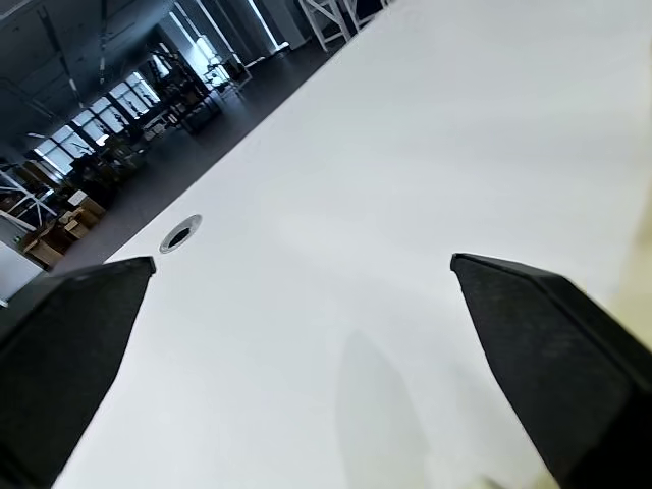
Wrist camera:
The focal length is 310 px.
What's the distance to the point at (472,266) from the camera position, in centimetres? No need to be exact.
9 centimetres.
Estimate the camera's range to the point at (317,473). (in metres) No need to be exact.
0.13 metres.
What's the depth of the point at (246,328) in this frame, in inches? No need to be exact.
9 inches.
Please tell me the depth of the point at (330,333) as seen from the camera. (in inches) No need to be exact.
7 inches.
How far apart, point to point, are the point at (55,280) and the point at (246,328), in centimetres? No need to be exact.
16 centimetres.
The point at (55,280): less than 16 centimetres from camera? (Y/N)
Y.
